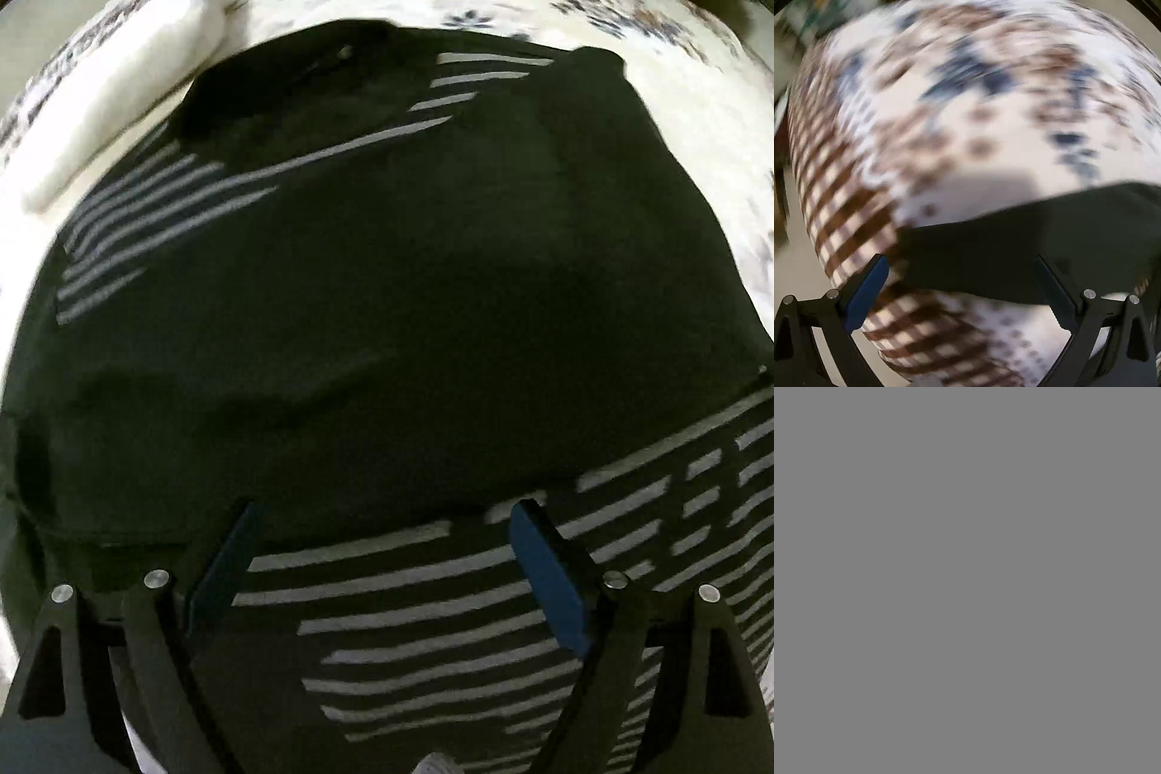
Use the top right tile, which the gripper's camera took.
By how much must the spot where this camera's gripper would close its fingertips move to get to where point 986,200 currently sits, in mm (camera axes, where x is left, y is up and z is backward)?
(-19, 35, -6)

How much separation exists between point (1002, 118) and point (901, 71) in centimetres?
11.8

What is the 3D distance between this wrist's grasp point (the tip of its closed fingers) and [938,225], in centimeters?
2.3

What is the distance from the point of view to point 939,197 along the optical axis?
0.432 feet

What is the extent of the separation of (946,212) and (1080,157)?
135 mm

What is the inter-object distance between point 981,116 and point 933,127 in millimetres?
42

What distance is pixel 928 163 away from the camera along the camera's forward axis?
0.135 meters

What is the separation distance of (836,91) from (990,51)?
0.609 ft

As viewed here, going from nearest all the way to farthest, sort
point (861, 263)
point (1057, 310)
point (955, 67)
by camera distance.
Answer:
1. point (1057, 310)
2. point (861, 263)
3. point (955, 67)

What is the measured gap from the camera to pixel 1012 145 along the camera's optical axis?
0.471ft

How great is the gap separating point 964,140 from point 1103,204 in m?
0.140

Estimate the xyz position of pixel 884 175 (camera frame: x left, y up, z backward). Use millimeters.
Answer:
(67, 15, -136)

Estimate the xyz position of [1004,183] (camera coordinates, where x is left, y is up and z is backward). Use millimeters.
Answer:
(-28, 8, -138)

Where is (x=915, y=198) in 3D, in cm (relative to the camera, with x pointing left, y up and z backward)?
(3.9, -0.4, -13.3)

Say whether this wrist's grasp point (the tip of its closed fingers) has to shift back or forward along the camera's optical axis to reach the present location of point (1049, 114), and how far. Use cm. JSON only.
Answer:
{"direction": "forward", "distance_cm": 2.6}

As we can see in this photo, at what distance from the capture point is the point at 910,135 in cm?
13.8

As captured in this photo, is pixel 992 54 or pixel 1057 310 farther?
pixel 992 54

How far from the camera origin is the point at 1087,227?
134 millimetres

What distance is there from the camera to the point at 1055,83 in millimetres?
166

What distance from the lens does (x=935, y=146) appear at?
13.8 cm

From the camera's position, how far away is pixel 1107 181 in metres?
0.149

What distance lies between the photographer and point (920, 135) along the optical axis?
139 mm

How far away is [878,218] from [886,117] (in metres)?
0.087

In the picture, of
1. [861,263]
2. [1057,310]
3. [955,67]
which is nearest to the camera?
[1057,310]

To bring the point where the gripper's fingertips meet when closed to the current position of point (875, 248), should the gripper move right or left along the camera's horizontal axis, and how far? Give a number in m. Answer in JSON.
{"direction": "left", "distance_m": 0.068}

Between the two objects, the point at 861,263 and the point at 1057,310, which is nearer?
the point at 1057,310

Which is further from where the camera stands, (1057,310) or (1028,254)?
(1028,254)
